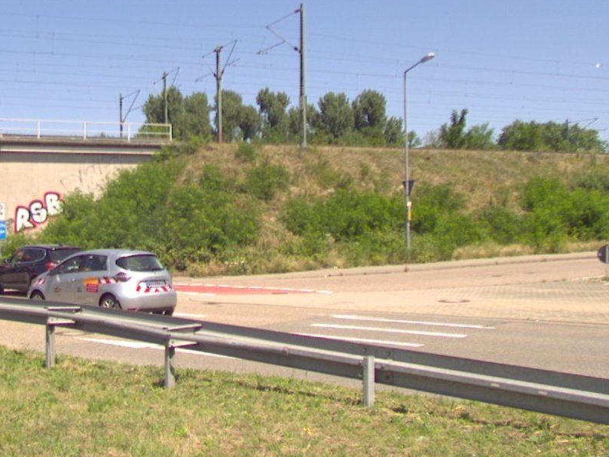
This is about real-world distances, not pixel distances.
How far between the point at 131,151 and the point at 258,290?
18401 millimetres

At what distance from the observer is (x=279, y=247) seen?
113 feet

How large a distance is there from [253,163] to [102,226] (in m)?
9.63

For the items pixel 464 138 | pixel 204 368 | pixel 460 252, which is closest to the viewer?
pixel 204 368

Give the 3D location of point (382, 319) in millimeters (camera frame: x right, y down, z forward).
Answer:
(1564, 1869, 16744)

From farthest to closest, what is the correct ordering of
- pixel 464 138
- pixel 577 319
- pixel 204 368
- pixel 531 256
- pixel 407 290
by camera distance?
1. pixel 464 138
2. pixel 531 256
3. pixel 407 290
4. pixel 577 319
5. pixel 204 368

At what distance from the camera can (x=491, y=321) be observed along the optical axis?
54.8 feet

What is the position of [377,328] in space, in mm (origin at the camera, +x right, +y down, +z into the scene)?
(1335, 1855, 15173)

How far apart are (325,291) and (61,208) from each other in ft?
57.3

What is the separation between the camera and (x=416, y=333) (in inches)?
564

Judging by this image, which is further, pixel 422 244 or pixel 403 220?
pixel 403 220

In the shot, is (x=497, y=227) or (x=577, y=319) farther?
(x=497, y=227)

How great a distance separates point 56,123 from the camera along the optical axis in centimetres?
3911

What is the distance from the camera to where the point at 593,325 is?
15.9m

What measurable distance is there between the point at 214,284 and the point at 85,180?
14.7m

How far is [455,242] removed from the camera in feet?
130

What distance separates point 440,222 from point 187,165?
13282 mm

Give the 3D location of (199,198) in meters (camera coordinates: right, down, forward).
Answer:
(-4.96, -1.41, 36.03)

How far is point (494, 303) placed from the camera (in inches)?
812

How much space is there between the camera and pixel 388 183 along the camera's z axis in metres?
45.9

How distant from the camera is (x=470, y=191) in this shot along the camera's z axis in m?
49.2

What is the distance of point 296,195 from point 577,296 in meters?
20.1

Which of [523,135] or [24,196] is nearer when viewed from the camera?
[24,196]
